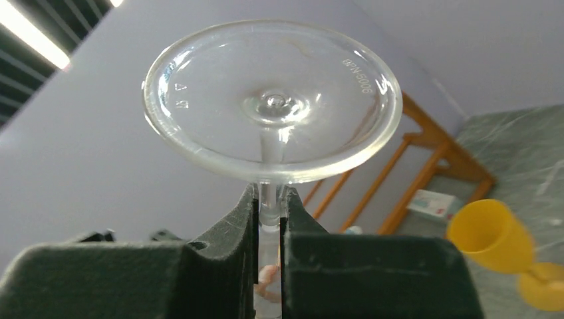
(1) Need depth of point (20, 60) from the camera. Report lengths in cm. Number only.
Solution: 229.1
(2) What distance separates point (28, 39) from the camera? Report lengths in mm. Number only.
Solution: 2196
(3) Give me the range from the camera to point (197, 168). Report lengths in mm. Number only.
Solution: 669
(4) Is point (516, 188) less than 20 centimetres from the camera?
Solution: No.
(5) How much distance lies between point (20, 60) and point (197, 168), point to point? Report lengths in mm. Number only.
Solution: 2645
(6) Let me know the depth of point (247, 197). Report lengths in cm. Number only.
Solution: 13.0
